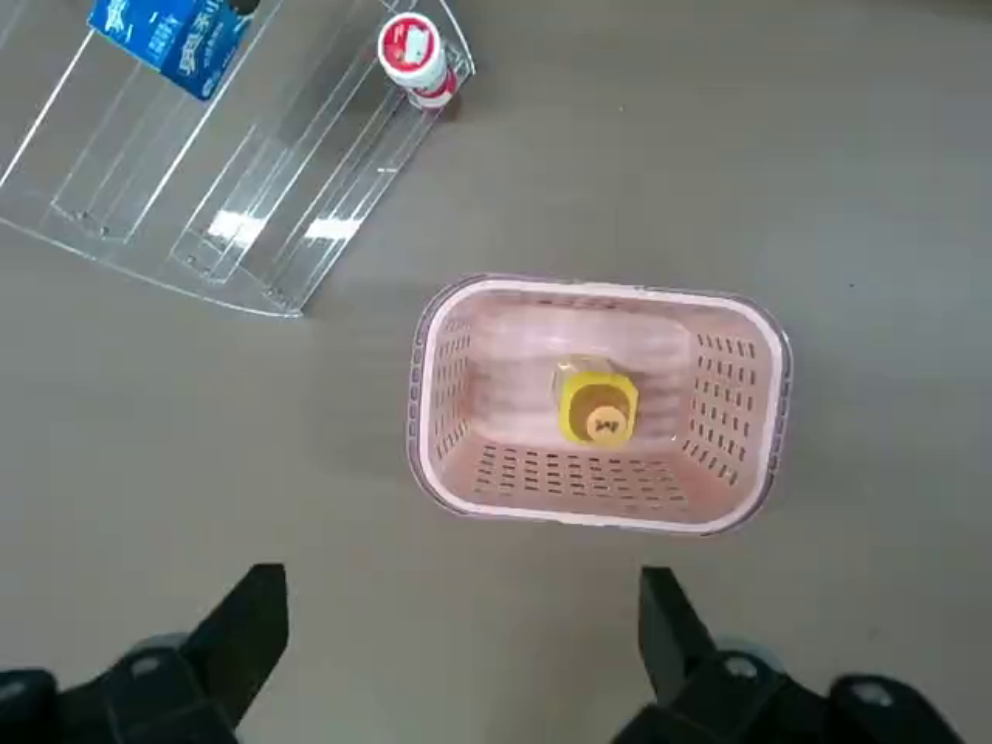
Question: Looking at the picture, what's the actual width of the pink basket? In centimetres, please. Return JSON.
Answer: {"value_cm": 19.9}

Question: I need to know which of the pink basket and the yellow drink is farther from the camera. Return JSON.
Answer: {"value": "pink basket"}

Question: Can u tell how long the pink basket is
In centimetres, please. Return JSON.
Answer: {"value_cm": 30.0}

